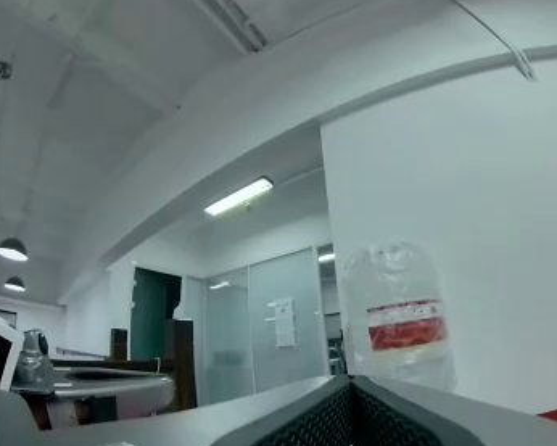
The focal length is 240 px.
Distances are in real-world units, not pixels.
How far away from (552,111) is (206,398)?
16.767 feet

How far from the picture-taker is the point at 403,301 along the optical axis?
447 millimetres

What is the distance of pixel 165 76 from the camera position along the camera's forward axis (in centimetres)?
214.6

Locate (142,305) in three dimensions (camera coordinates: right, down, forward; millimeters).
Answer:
(-2129, 1179, 3604)

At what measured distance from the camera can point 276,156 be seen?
140.5 centimetres

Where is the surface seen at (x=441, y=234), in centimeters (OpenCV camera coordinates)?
(51.1, 2.8, 65.3)

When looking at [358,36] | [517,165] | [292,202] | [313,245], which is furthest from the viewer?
[292,202]

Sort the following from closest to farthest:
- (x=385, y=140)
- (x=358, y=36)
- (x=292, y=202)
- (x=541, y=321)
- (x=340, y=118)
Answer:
(x=541, y=321) → (x=385, y=140) → (x=340, y=118) → (x=358, y=36) → (x=292, y=202)

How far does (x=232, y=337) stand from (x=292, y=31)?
3.727 meters

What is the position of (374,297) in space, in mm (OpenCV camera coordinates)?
(205, 164, 488)

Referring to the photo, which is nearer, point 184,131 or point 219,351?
point 184,131

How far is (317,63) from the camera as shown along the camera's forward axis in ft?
4.323

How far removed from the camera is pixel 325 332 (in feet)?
8.725

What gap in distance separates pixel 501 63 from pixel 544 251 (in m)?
0.839

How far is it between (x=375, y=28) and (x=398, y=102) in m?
0.690

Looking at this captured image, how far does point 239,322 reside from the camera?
11.520 feet

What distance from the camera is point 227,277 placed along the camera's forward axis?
3.866 metres

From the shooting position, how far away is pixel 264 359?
3084 mm

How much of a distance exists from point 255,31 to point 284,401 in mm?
2179

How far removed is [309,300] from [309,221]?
0.990 m

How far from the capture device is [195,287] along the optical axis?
159.10 inches

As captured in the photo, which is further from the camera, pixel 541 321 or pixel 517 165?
pixel 517 165

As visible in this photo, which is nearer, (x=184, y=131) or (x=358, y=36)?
(x=358, y=36)
